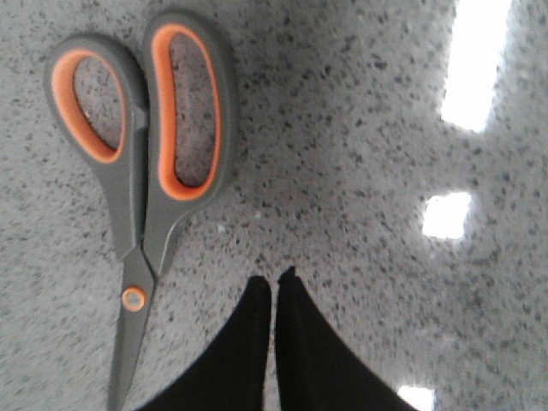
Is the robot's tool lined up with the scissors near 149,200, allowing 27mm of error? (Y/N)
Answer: N.
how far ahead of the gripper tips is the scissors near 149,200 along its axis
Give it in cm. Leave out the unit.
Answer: 6.2
